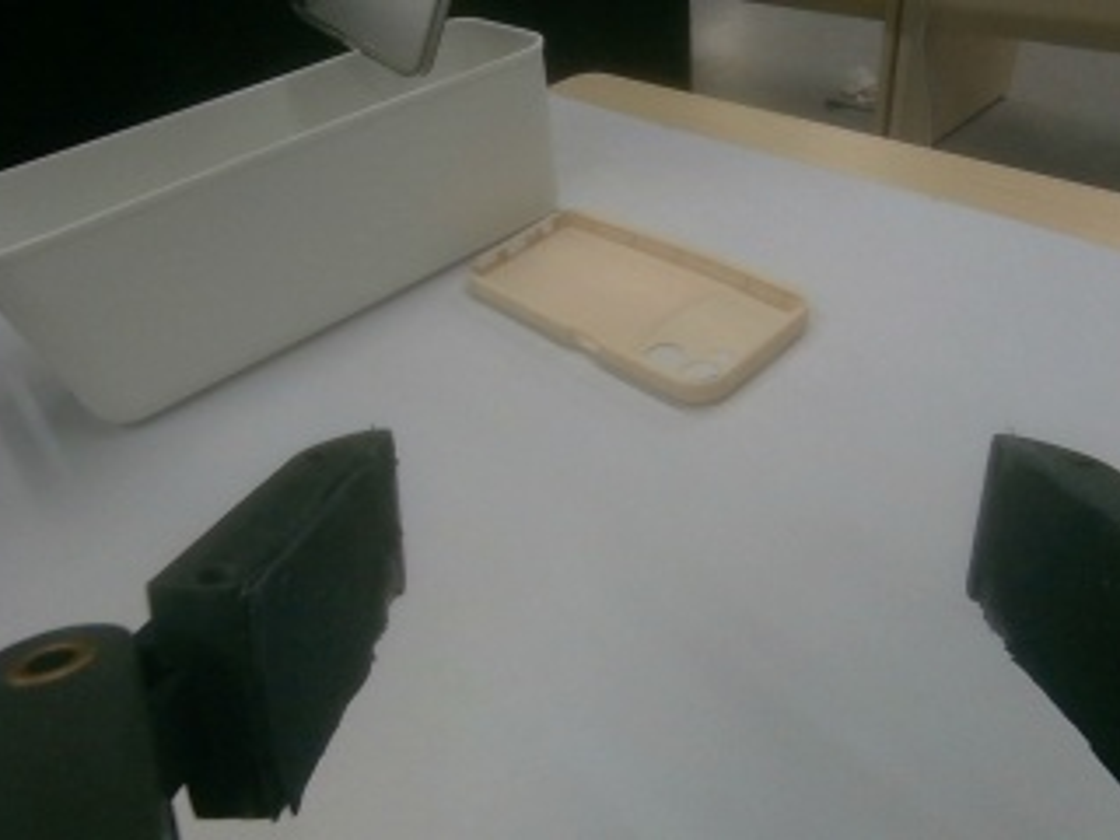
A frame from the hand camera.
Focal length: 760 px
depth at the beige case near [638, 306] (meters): 0.369
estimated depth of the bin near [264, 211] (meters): 0.333
